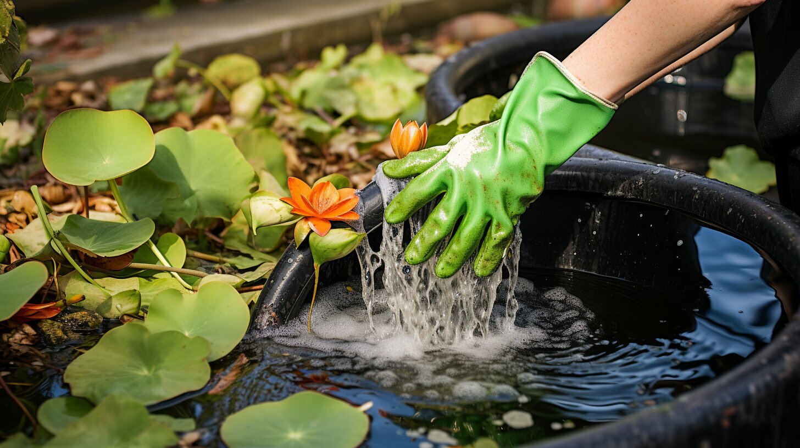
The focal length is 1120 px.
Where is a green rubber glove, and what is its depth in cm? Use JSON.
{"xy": [495, 169], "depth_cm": 103.8}
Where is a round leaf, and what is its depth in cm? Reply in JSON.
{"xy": [139, 365], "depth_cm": 97.3}
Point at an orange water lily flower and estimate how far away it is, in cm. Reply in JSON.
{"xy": [321, 204], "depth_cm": 104.8}
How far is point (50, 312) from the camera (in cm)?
106.0
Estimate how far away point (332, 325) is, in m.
1.102
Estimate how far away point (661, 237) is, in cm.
114.0
